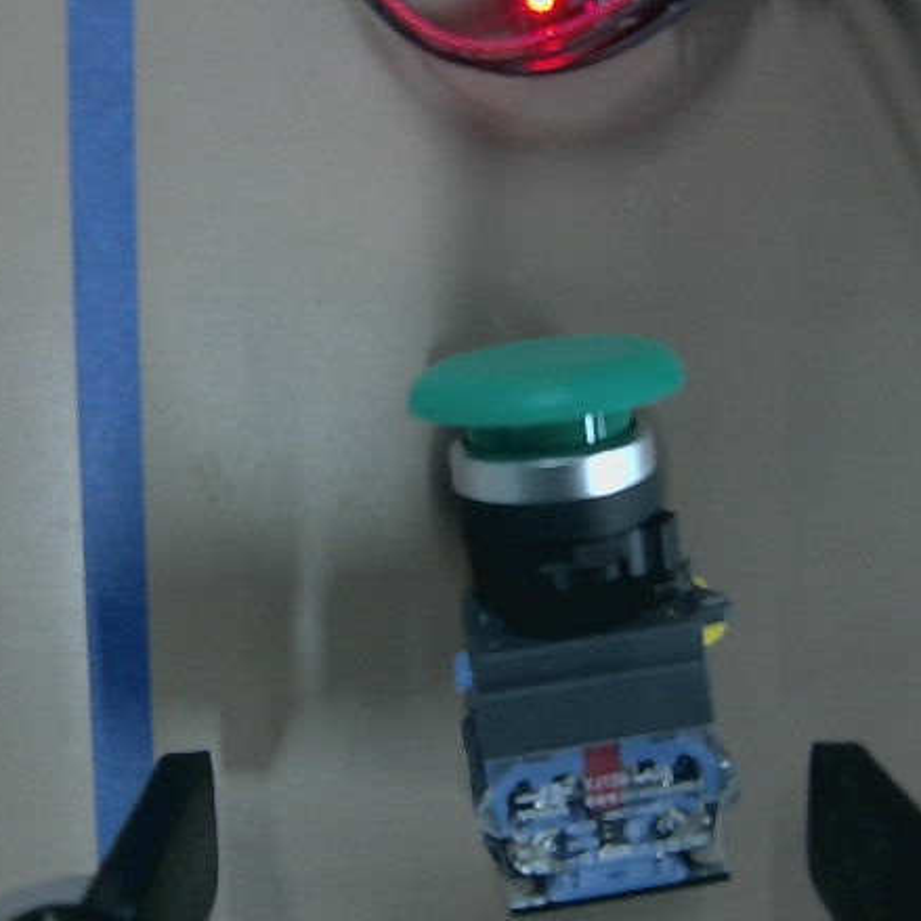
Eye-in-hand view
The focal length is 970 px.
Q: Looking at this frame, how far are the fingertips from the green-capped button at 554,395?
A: roughly 7.1 centimeters
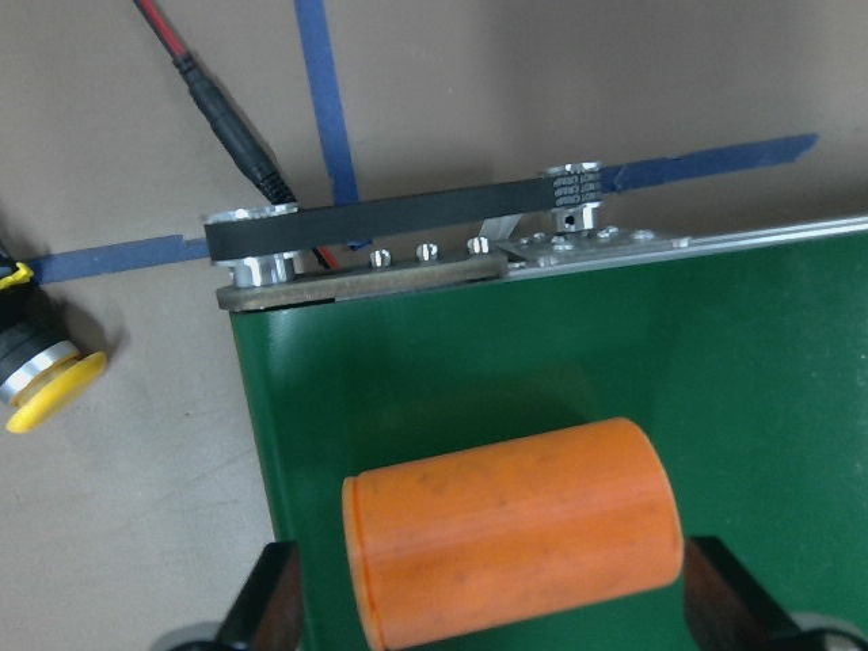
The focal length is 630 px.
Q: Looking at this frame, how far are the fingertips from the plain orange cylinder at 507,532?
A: roughly 1.1 centimeters
